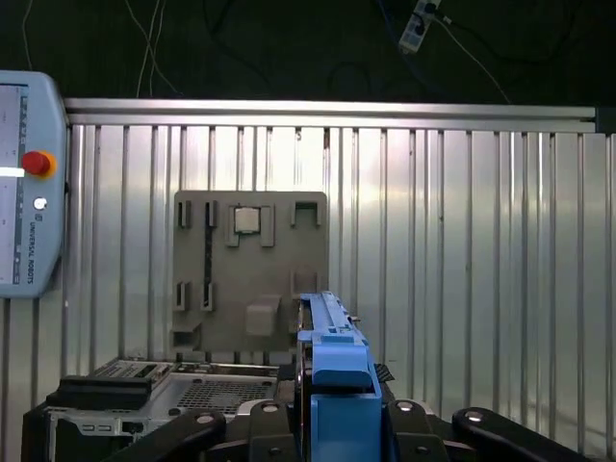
What's the length of the vector from the spot at (496, 191) to the spot at (166, 365), in meters? Leave out the unit.

0.508

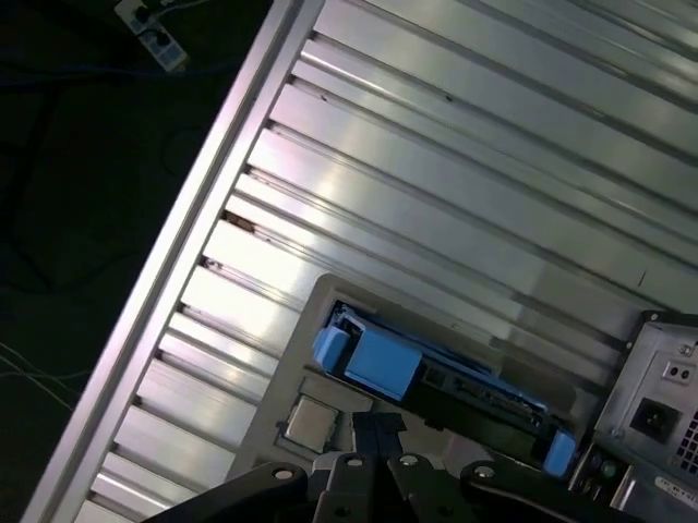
What's the length of the vector from the spot at (70, 293) to the spot at (297, 442), in meters? Leave out the unit.

1.102

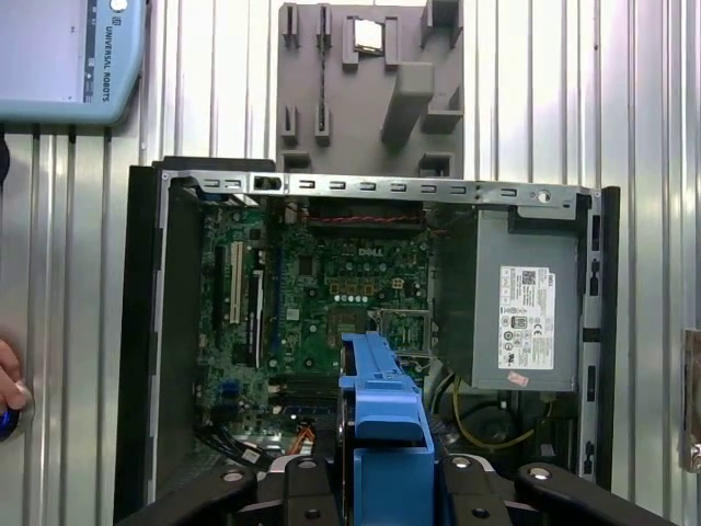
What's the length of the vector from the spot at (284, 187) to the spot at (27, 414), in meters? Leave out the unit.

0.405

